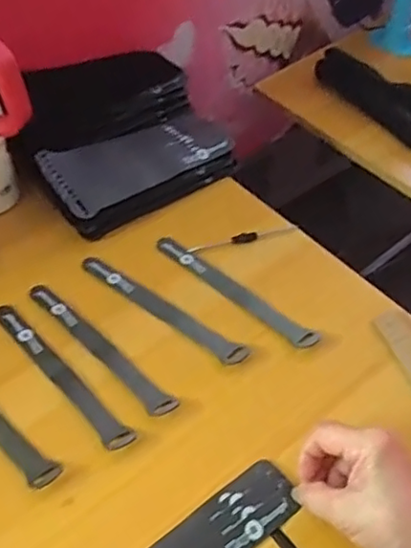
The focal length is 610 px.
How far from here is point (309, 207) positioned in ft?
5.410

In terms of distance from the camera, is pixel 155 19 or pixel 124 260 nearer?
pixel 124 260

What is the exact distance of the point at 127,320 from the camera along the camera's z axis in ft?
1.862

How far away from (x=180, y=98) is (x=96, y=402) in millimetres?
382

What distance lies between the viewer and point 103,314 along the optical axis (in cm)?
57.5

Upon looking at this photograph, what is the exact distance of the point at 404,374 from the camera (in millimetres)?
519

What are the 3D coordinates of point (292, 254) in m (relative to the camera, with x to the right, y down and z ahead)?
(0.087, -0.019, 0.613)

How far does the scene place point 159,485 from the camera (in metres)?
0.472

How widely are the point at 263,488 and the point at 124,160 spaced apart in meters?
0.377

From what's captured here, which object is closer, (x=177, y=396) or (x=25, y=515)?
(x=25, y=515)

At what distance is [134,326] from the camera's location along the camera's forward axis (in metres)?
0.563

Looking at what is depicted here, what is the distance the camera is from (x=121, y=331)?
56.0 cm

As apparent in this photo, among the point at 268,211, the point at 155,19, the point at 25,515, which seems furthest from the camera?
the point at 155,19

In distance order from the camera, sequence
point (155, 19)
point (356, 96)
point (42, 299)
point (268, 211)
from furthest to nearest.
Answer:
1. point (356, 96)
2. point (155, 19)
3. point (268, 211)
4. point (42, 299)

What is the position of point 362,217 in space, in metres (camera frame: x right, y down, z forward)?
(0.395, -0.141, 1.524)

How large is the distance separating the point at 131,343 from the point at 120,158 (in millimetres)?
222

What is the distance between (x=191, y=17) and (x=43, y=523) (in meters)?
0.606

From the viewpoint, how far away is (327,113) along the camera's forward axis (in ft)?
2.649

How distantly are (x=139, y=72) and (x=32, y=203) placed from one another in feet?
0.662

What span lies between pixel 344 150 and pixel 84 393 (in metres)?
0.471

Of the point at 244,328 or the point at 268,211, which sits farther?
the point at 268,211

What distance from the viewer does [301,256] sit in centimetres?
61.1

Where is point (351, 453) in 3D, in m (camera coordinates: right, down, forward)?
(0.100, 0.123, 0.408)
